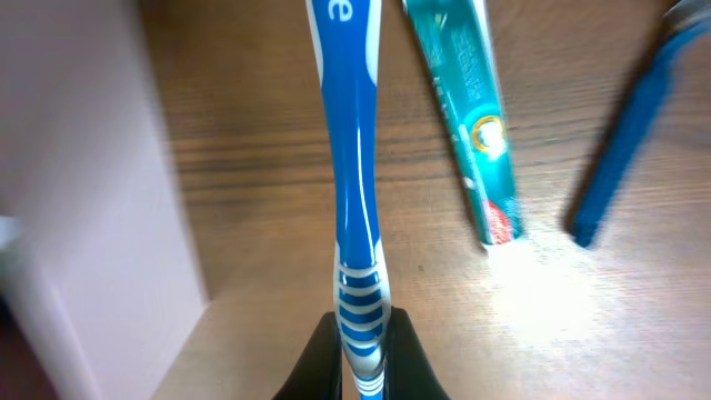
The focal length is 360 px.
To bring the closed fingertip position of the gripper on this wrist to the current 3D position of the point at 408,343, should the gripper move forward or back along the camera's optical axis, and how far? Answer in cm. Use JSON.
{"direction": "back", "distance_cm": 2.1}

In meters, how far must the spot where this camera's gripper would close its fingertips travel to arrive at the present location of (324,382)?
0.034

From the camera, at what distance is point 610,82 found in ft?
0.522

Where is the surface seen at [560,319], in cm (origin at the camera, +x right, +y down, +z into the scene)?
(12.2, 7.1, 21.0)

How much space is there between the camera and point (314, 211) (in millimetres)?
189

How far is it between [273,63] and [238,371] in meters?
0.194

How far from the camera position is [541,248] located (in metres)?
0.192

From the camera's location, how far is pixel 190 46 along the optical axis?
0.159m

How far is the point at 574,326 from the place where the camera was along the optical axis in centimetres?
21.2

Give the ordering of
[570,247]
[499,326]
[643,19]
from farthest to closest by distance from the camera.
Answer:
[499,326] → [570,247] → [643,19]

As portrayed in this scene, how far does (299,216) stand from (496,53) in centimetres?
12.1

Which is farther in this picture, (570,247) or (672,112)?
(570,247)

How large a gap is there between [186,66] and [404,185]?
0.382 feet

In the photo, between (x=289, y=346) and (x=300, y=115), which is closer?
(x=300, y=115)

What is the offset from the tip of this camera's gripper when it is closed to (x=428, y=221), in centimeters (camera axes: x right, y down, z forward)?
(4.0, -2.3, 9.4)

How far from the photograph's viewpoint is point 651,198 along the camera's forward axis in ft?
0.587

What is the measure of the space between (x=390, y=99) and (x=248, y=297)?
5.44 inches

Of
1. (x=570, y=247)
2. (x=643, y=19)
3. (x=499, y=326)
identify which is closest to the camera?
(x=643, y=19)

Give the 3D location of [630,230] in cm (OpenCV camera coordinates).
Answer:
(14.5, 1.7, 18.6)

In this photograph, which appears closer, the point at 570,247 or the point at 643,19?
the point at 643,19

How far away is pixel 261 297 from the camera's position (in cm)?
21.2

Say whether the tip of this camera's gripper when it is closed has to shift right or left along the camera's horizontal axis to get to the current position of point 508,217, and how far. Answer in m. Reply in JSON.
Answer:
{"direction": "right", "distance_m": 0.073}

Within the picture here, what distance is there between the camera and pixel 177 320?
0.194m

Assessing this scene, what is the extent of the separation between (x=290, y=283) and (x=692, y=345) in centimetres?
24.2

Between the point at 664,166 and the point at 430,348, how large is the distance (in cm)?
15.7

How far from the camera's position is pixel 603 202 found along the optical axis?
0.177 metres

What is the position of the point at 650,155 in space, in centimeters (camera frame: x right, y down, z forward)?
(14.3, -2.1, 17.1)
